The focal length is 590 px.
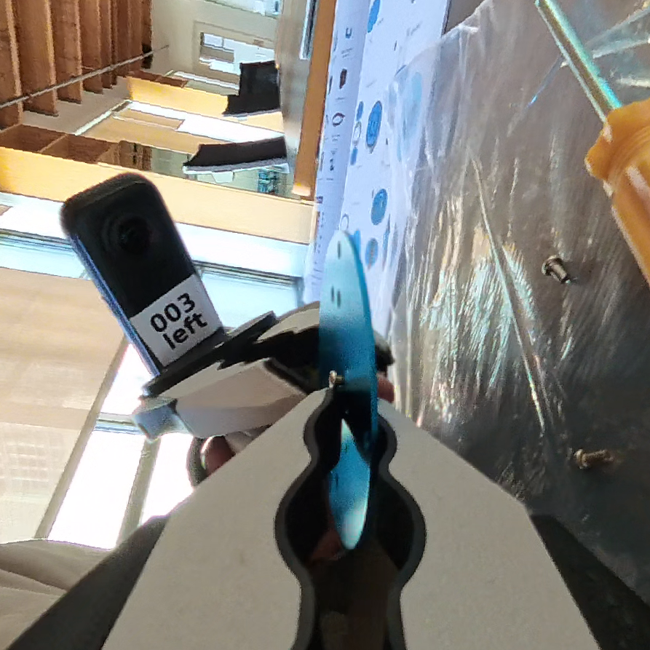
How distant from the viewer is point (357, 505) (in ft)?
0.423

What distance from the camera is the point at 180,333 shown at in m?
0.302

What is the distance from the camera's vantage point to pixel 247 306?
4735 millimetres

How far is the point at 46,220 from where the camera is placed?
4.891 m

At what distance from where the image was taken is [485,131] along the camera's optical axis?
0.718ft

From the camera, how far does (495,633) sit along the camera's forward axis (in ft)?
0.218

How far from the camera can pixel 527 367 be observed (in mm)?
154

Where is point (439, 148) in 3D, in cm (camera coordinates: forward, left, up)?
(26.1, -4.8, 6.7)

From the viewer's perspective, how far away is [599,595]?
0.072 m

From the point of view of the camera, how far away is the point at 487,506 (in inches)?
3.59
